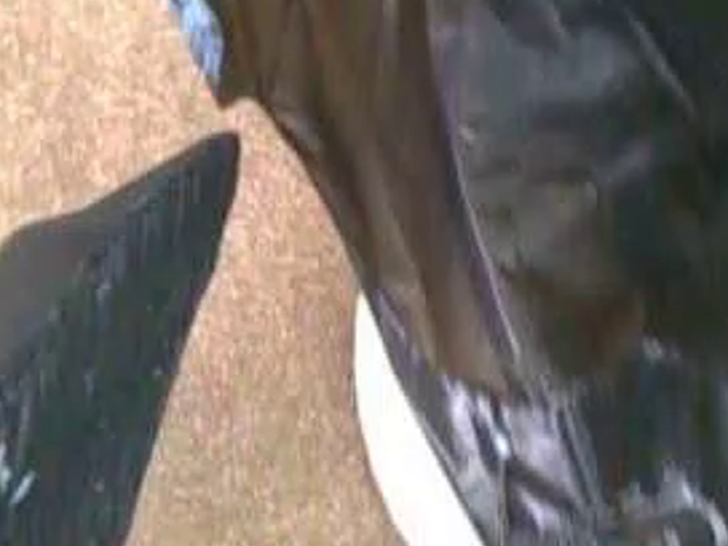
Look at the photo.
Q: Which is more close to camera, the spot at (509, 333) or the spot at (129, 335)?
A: The spot at (129, 335)
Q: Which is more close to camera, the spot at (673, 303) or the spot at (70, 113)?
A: The spot at (673, 303)
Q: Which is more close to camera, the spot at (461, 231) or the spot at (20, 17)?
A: The spot at (461, 231)
